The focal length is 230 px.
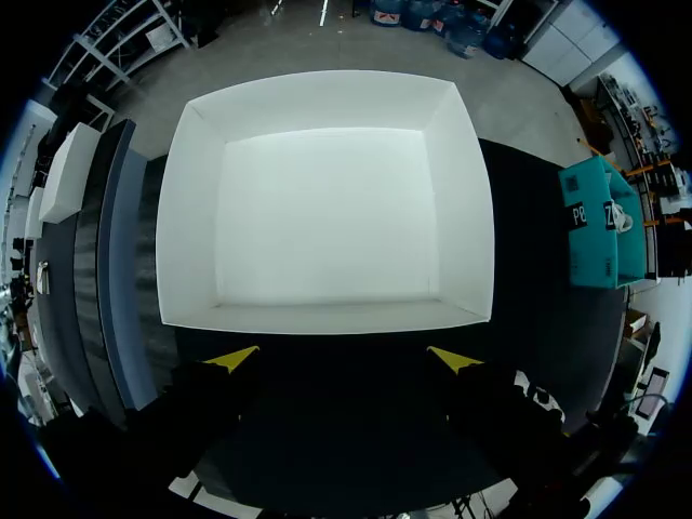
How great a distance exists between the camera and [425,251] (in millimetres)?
347

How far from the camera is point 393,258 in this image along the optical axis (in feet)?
1.140

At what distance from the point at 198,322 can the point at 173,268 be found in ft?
0.257

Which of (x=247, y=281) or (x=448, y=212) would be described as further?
(x=247, y=281)

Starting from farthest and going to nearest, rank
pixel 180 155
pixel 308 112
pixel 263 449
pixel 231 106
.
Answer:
pixel 263 449 → pixel 308 112 → pixel 231 106 → pixel 180 155

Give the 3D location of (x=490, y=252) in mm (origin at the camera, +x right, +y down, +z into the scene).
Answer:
(156, -13, 208)

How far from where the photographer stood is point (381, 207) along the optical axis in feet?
1.138

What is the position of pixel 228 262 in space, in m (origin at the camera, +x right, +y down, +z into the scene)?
(-0.192, -0.005, 0.346)

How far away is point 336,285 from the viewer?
0.347 m

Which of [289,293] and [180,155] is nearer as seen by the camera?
[180,155]

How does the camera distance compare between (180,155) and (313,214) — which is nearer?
(180,155)

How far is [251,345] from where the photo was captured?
34.7cm

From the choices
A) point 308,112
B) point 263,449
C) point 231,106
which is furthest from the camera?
point 263,449

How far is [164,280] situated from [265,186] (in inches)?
8.54

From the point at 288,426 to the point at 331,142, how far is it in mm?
520

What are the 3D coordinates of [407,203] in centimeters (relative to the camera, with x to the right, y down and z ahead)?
(10.0, -9.8, 34.7)

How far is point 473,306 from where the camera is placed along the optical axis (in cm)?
24.2

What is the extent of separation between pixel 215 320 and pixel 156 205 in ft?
1.051

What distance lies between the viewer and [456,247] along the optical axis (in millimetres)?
286

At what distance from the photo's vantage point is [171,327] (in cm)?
34.6

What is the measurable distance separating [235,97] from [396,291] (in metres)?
0.383

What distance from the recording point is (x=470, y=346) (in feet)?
1.144

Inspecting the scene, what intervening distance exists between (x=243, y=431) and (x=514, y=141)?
33.20 inches
